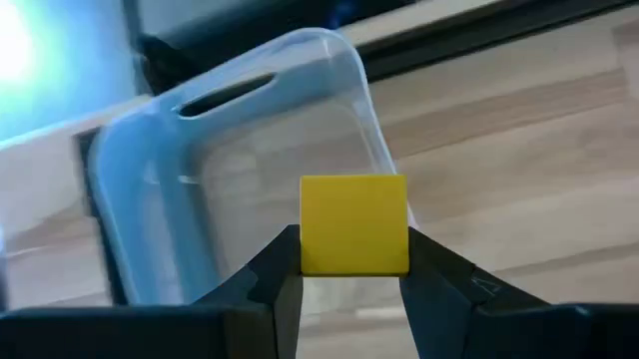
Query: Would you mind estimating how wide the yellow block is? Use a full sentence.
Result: The width across the yellow block works out to 1.2 inches.
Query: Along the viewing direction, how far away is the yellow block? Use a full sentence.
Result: Relative to the camera, the yellow block sits at a depth of 3.6 inches.
